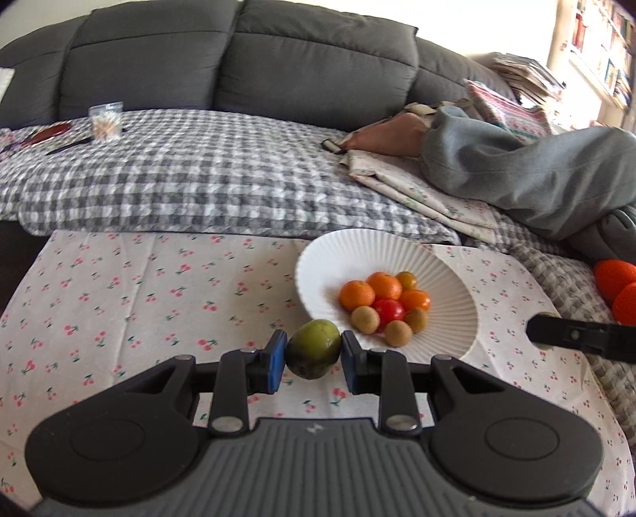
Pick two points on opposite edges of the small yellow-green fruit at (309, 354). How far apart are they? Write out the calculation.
True size ≈ 3.1 cm
Endpoints: (294, 373), (334, 325)
Size in the image = √((334 - 294)² + (373 - 325)²) = 62 px
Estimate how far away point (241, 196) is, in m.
0.390
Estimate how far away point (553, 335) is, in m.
0.127
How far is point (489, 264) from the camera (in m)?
0.440
